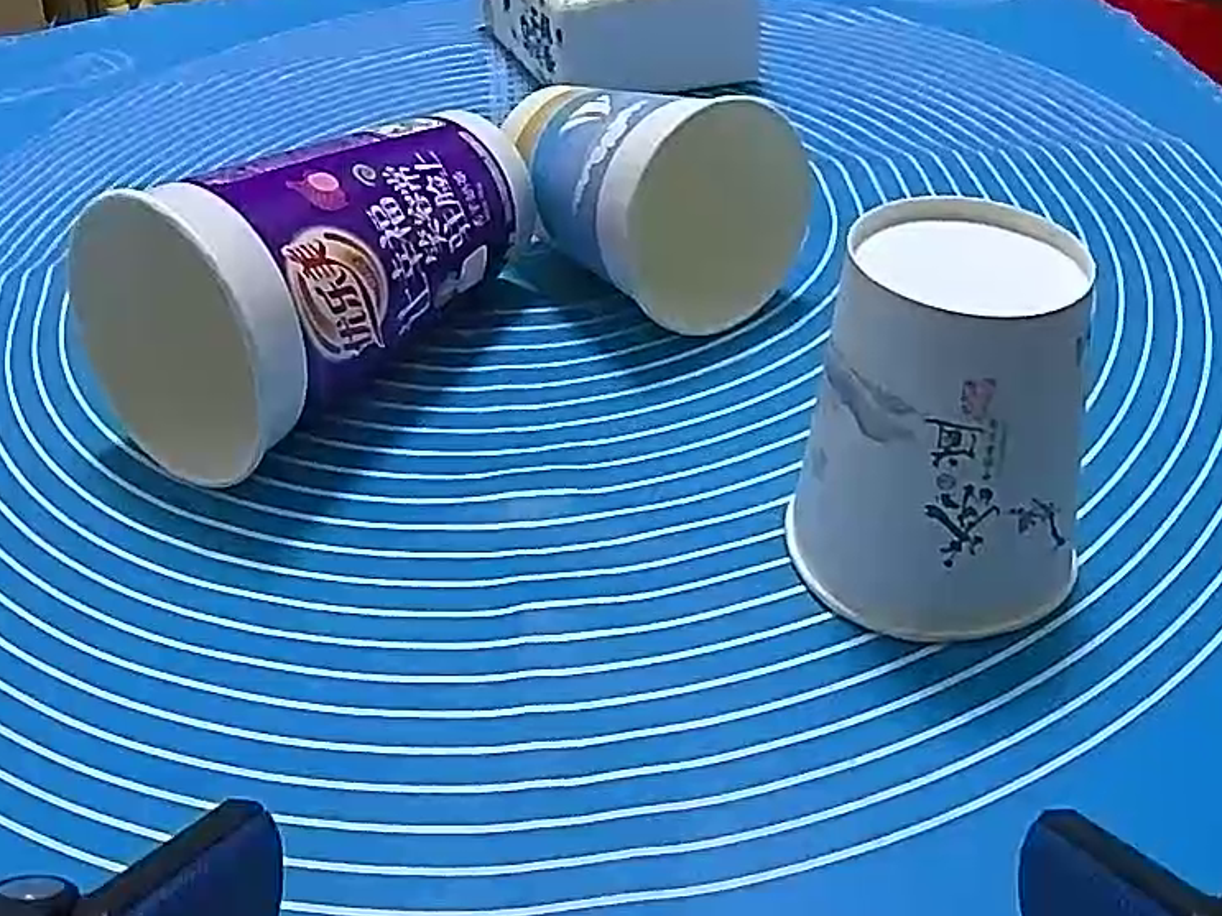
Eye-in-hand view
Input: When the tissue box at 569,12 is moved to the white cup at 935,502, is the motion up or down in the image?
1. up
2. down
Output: 2
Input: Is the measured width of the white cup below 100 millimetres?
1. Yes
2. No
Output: 1
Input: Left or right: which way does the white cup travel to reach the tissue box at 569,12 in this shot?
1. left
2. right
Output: 1
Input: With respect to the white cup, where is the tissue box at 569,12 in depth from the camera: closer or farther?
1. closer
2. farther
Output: 2
